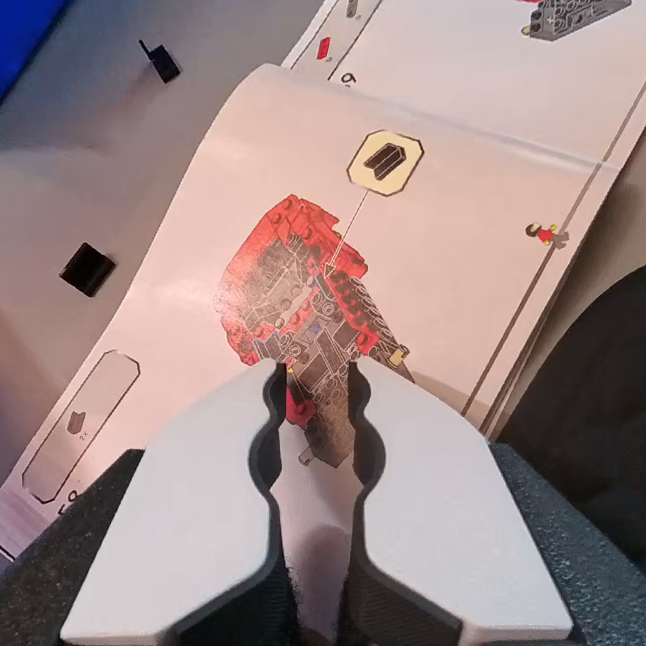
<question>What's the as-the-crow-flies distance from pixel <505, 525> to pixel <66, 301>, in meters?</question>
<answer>0.174 meters</answer>
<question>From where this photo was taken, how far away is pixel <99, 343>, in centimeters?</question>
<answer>17.5 centimeters</answer>
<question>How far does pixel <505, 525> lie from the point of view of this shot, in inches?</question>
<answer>2.9 inches</answer>
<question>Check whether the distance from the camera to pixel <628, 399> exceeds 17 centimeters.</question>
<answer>No</answer>
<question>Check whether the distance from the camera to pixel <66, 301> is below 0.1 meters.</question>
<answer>No</answer>
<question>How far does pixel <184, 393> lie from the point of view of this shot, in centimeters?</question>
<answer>16.0 centimeters</answer>
